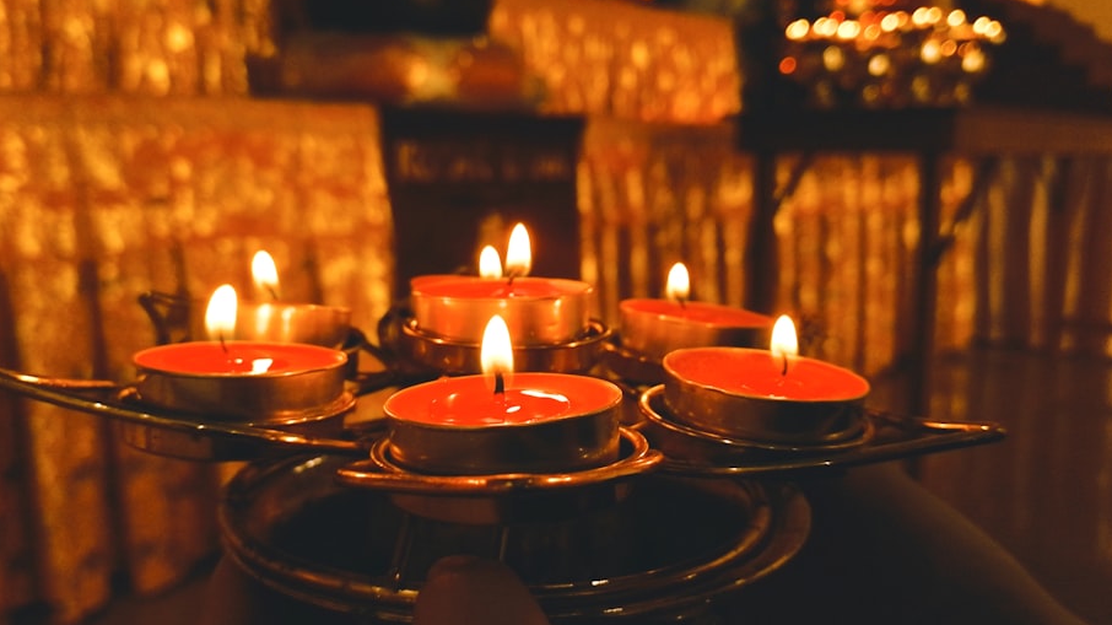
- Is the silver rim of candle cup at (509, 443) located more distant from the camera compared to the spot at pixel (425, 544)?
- no
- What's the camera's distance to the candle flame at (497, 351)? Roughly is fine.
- 23 cm
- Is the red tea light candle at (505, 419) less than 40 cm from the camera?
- yes
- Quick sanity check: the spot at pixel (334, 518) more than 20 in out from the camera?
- no
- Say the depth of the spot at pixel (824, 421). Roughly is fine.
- 23 cm
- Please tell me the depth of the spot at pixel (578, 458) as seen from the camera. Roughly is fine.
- 21 cm
